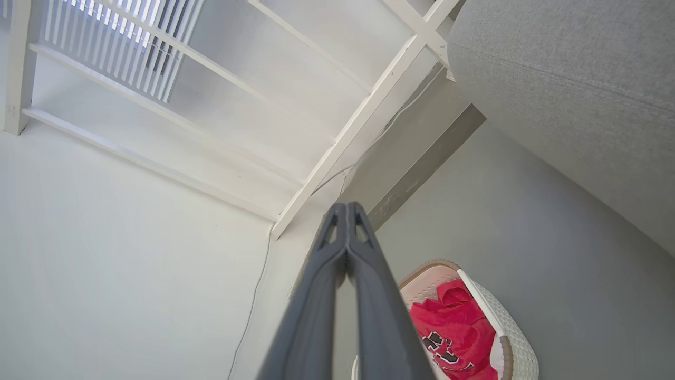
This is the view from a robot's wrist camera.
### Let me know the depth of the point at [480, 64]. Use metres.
roughly 0.339 m

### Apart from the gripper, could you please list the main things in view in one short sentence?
I can see a pale basket holding red fabric, a large grey upholstered item, a white barred frame, window blinds, a thin cable, a pale wall and a grey floor.

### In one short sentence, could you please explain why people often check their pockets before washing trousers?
They check so that things like tissues, coins or keys don't go through the wash and cause a mess or damage.

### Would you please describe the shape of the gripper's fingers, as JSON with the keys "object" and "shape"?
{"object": "gripper fingers", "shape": "long and tapering towards the tips"}

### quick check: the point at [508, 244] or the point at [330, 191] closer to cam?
the point at [508, 244]

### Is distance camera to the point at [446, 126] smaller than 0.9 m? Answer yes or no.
yes

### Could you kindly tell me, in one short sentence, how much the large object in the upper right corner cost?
I'm sorry, but I can't tell what it cost from the photo.

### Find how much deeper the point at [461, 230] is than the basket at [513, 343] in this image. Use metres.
roughly 0.286 m

